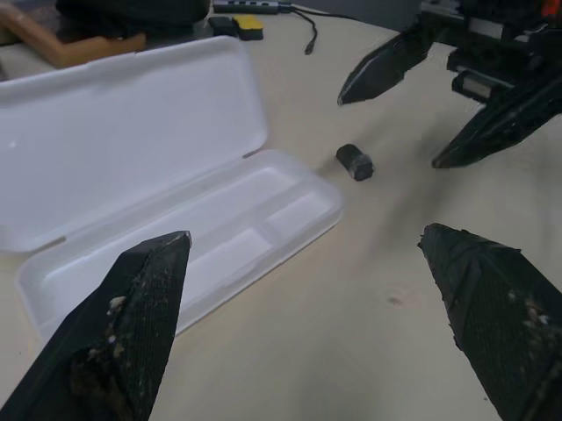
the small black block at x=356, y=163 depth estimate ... 0.288 metres.
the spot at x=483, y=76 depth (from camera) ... 0.193 metres.
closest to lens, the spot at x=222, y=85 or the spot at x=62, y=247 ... The spot at x=62, y=247.
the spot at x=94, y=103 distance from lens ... 0.216 metres.
